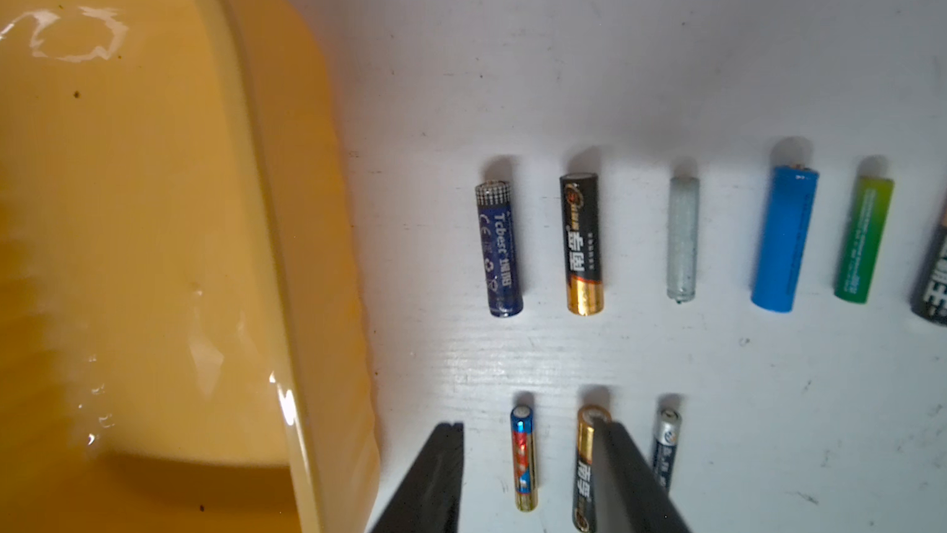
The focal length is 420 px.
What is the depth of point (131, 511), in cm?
18.7
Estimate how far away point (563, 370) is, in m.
0.173
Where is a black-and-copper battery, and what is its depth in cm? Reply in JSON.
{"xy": [578, 185], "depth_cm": 14.5}
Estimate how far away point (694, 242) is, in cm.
15.0
